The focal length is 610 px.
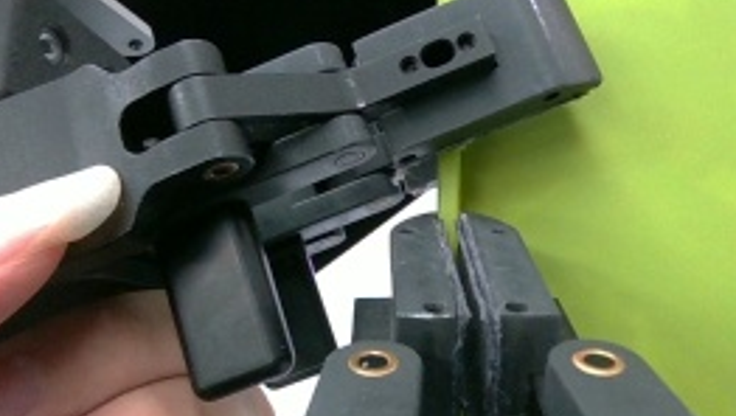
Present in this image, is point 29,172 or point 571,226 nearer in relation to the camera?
point 29,172

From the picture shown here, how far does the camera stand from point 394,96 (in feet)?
0.30

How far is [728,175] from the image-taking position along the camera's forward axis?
12.4cm

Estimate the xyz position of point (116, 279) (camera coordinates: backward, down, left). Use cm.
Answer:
(-9.0, 1.1, 3.7)

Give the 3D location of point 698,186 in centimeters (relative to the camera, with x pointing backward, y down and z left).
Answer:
(-12.4, -0.4, -6.9)

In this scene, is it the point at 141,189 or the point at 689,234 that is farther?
the point at 689,234

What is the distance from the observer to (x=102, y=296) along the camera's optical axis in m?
0.09

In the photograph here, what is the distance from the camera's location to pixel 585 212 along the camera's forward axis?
0.12 m

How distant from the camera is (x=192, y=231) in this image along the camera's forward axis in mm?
88

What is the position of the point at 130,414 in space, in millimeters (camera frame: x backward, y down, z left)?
(-87, 30, 34)

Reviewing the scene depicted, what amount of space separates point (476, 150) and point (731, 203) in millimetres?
54

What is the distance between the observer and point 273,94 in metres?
0.08

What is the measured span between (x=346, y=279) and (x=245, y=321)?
33.7cm

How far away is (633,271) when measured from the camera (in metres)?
0.12

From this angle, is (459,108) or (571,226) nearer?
(459,108)

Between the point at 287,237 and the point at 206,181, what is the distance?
3.8 cm

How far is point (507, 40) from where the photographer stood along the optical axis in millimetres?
92

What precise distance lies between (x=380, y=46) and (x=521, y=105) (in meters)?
0.02

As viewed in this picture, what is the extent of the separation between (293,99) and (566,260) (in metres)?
0.07

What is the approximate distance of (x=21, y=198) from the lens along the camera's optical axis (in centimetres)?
7.2
